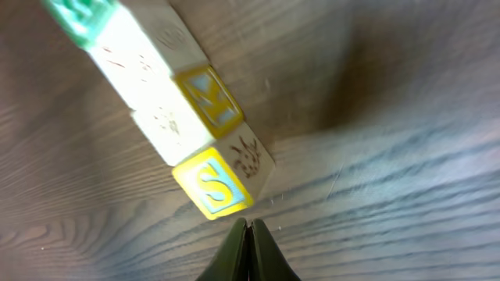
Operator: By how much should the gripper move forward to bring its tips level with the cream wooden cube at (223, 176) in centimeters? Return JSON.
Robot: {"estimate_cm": 1.5}
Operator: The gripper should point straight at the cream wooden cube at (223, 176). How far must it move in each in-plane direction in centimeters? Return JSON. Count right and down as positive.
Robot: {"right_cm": -1.0, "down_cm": -1.5}
